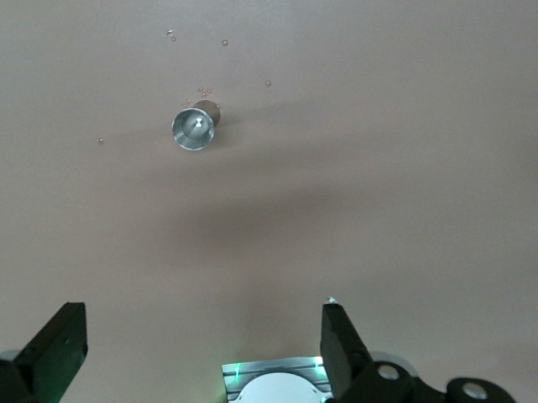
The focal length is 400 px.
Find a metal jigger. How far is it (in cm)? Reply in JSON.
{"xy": [194, 124], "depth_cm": 44.9}
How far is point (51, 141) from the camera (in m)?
0.582
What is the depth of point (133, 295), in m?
0.642
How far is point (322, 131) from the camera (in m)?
0.556
